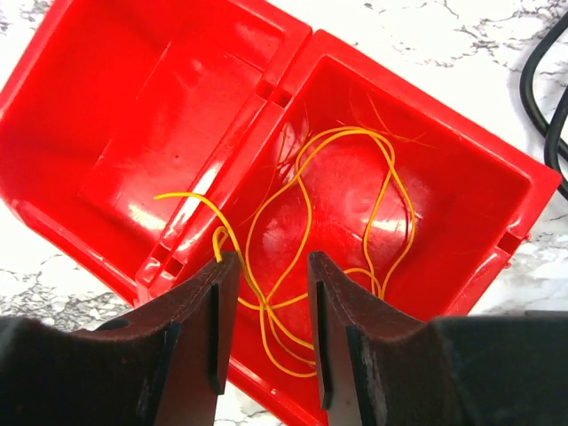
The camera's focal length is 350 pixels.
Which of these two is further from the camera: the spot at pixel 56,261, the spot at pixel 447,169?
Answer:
the spot at pixel 56,261
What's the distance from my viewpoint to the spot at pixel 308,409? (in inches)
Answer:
7.3 inches
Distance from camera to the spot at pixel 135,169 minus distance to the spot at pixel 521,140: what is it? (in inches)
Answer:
1.3 inches
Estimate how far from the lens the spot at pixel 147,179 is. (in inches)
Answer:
9.6 inches
